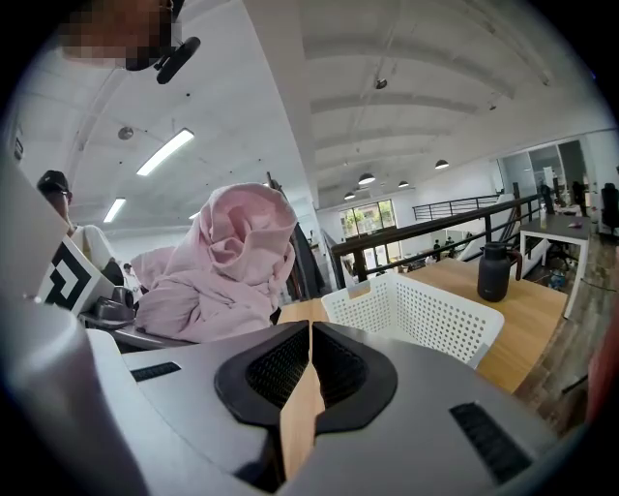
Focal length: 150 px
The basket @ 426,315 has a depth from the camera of 12.0 inches.
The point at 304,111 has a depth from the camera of 37.5 inches.
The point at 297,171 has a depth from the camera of 202.3 inches.
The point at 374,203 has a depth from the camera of 270.7 inches.
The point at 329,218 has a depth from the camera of 278.8 inches.
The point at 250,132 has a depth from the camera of 105.0 inches.
